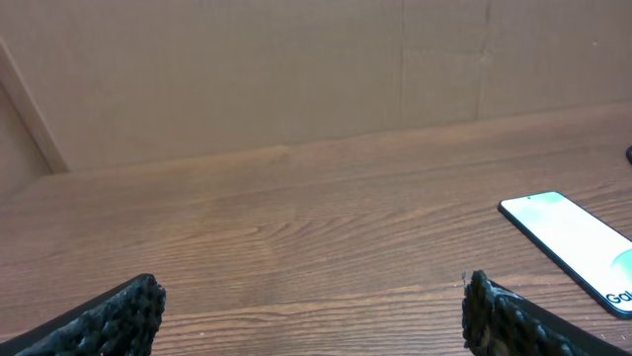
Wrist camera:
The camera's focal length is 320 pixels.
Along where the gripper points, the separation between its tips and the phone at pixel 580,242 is 18.0cm.
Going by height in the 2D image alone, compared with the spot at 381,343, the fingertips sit higher.
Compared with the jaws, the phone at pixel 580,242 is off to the right.
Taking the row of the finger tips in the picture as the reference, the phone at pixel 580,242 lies above it.
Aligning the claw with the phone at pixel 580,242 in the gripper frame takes 25.6cm to the right and 11.9cm down.
